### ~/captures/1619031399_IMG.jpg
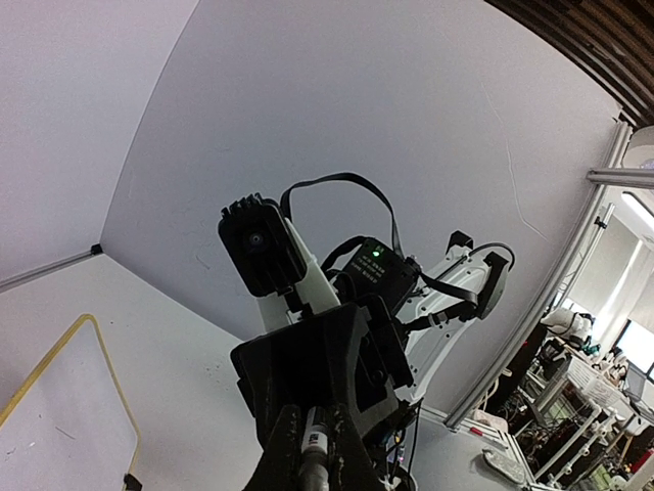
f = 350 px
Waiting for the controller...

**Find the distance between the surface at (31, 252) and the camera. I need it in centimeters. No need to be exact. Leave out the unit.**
58

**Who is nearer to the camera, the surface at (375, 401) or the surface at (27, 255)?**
surface at (375, 401)

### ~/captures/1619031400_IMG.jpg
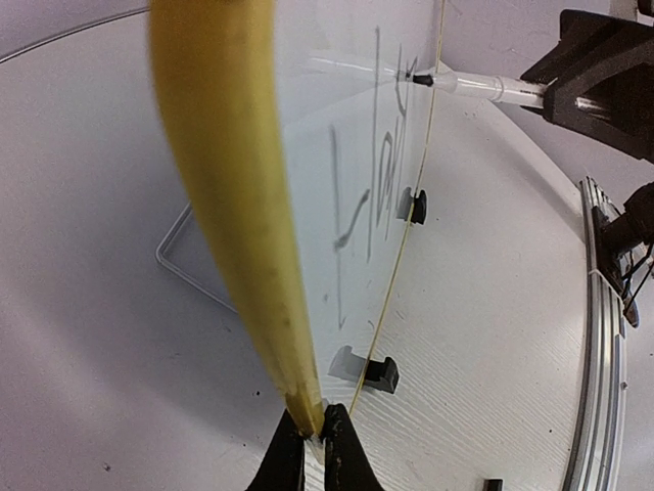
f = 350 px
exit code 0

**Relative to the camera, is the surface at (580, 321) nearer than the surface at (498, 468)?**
no

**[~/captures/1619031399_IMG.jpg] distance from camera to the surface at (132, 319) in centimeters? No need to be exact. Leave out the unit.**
64

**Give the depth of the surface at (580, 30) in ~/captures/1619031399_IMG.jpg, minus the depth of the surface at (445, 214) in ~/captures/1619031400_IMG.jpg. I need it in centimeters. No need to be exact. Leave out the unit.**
118

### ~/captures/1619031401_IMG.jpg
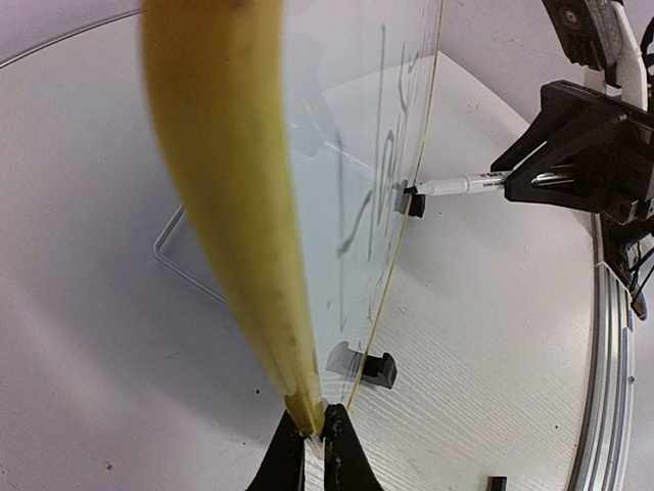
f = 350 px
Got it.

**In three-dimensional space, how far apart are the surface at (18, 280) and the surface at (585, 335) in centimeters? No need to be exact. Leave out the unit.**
54

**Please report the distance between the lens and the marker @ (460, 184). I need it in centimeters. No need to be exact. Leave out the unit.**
17

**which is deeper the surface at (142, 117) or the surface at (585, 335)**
surface at (585, 335)

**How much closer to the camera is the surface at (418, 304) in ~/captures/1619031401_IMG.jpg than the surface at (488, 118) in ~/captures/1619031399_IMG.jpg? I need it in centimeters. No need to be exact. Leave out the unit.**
40

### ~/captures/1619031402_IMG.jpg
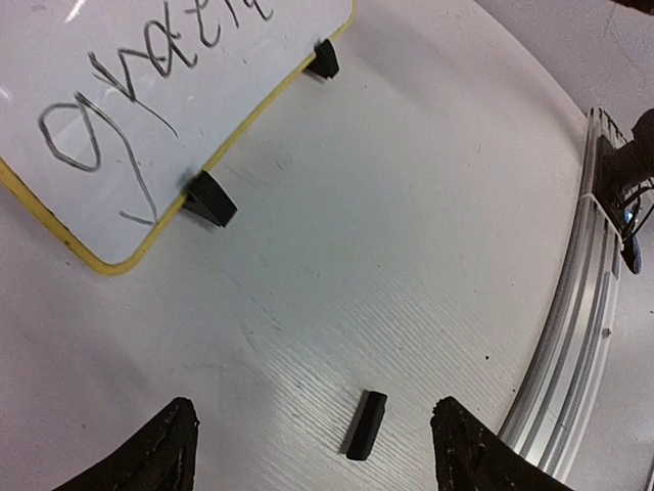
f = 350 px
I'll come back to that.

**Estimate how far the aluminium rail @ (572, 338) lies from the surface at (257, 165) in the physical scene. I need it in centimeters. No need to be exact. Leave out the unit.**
31

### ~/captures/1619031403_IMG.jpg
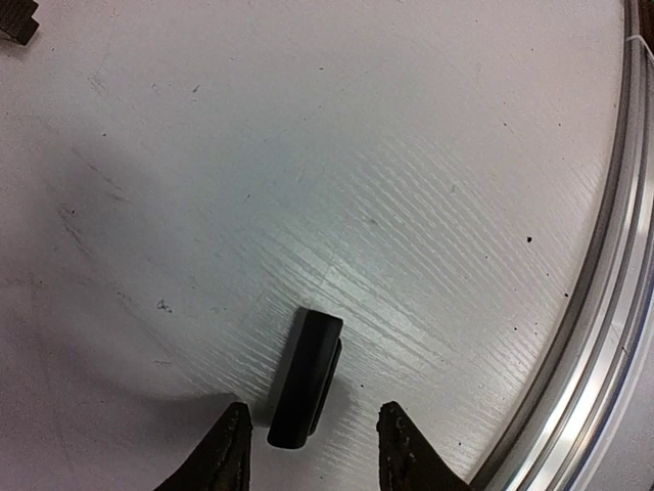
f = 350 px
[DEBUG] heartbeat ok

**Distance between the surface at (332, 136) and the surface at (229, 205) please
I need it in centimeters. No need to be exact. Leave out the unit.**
4

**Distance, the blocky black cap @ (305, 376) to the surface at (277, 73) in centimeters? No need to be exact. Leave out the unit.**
9

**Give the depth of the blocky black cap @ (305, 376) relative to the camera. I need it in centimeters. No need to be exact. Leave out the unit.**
10

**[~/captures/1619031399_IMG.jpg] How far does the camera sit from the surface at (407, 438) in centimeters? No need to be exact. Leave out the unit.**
68

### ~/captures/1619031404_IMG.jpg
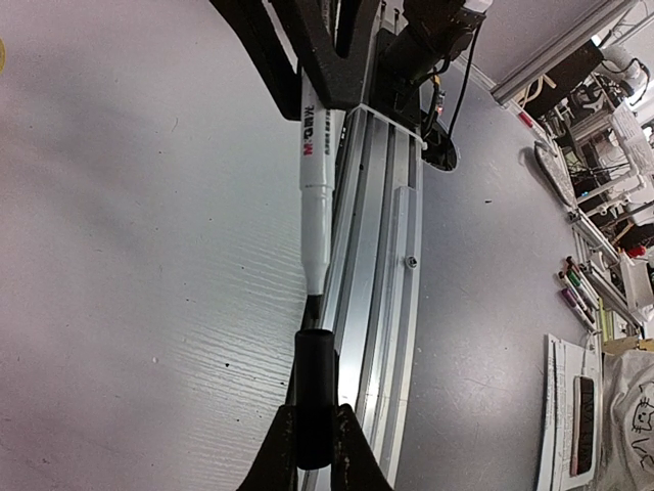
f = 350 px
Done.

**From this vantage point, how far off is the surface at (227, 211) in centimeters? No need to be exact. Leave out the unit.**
26

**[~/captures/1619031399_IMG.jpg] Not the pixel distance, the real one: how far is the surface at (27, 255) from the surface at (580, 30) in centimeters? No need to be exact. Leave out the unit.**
287

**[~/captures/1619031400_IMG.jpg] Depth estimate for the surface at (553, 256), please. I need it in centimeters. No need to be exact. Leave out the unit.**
39

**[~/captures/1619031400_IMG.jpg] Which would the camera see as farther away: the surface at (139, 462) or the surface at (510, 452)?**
surface at (510, 452)

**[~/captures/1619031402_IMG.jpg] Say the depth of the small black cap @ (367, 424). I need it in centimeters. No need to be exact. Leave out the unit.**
18

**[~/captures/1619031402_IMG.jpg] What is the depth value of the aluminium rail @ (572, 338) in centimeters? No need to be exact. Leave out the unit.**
25

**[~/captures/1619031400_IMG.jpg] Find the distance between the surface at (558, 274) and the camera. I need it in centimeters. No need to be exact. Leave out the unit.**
38

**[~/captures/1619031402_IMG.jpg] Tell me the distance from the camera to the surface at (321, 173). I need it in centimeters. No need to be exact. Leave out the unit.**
23

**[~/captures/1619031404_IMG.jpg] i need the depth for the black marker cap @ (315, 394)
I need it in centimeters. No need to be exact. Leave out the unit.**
9

